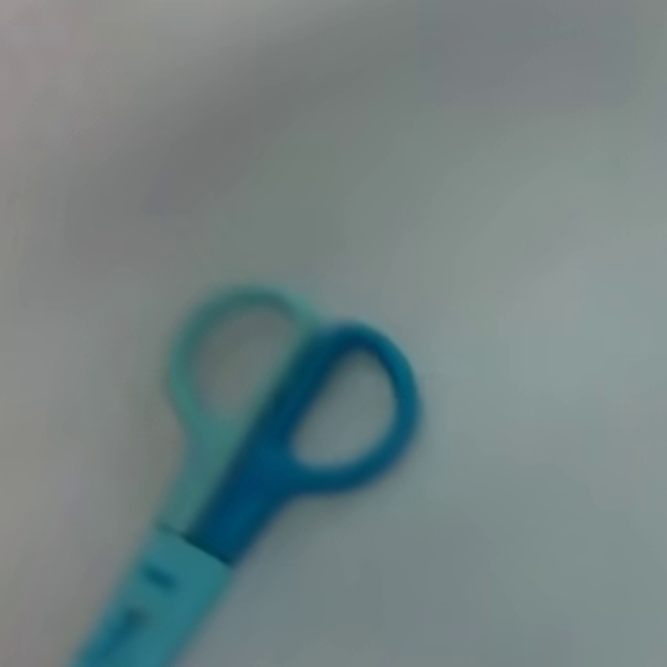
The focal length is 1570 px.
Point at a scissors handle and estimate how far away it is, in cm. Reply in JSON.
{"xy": [270, 476], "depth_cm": 30.2}
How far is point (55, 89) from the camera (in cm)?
34.9
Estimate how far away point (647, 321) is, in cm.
30.4
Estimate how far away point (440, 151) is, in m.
0.33
